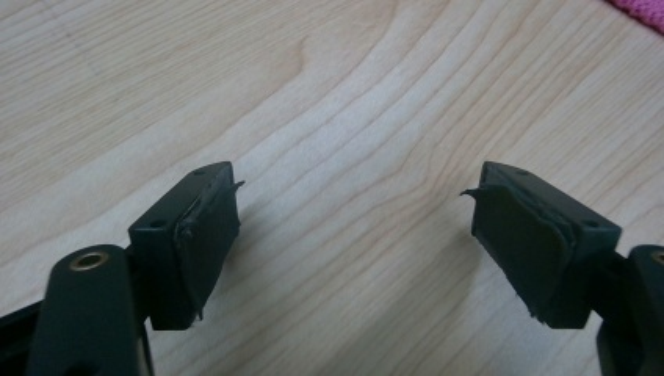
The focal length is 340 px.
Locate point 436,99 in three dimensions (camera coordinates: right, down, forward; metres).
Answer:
(0.040, -0.034, 0.129)

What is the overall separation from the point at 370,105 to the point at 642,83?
0.367ft

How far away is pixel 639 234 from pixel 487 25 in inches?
3.89

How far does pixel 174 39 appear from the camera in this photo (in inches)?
5.32

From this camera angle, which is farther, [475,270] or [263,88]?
[263,88]

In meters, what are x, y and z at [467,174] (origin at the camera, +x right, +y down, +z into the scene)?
(0.047, -0.005, 0.117)

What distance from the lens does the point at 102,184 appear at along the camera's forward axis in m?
0.110

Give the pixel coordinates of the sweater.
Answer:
[642, 11]

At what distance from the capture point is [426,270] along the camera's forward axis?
105 mm

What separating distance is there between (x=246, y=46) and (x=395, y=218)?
0.090m

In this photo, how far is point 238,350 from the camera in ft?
0.310

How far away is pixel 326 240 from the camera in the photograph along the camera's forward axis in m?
0.107

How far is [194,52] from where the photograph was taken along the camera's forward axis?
0.133 m

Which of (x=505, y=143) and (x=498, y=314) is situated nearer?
(x=498, y=314)

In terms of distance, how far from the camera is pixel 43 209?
10.6cm

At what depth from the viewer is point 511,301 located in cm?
10.3

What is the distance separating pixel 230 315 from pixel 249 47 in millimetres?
100
